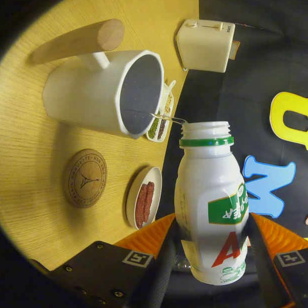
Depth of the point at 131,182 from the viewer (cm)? about 42.6 cm
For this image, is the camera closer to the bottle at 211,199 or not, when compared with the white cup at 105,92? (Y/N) Y
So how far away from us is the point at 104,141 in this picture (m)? about 0.288 m
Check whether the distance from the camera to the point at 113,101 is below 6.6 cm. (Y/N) N
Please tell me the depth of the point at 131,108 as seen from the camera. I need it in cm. about 18.4 cm
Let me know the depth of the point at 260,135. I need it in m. about 0.689 m
